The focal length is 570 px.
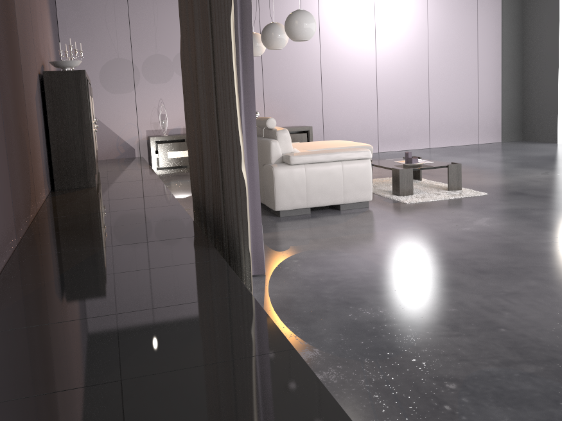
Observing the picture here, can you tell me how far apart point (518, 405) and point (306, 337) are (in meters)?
0.89

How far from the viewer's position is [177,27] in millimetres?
8419

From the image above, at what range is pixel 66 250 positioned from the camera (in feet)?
9.77

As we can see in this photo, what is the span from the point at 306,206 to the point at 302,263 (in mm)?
1459

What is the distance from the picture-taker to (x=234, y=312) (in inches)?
79.2

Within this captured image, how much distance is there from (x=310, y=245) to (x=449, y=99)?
698 cm

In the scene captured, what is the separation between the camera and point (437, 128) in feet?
33.0

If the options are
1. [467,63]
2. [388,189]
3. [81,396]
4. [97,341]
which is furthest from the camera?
[467,63]

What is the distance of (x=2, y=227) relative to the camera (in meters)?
2.79

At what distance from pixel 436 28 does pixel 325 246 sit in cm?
707

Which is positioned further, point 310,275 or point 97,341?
point 310,275

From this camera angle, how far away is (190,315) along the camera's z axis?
6.58ft

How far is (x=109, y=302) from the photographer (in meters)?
2.17

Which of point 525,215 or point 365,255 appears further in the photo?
point 525,215

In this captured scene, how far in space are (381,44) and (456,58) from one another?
1482 mm

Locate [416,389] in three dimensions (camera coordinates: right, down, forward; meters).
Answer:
(0.47, 0.62, 2.04)

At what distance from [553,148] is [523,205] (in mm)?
4780

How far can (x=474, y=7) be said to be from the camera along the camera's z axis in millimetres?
9852

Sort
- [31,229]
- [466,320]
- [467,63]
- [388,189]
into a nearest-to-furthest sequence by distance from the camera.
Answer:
[466,320]
[31,229]
[388,189]
[467,63]

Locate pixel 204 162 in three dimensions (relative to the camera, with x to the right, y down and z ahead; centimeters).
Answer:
(-51, -32, 381)

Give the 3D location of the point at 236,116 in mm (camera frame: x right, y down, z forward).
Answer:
(-218, -457, 2735)

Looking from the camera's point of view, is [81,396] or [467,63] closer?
[81,396]

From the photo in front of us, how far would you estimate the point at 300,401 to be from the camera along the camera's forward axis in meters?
1.42
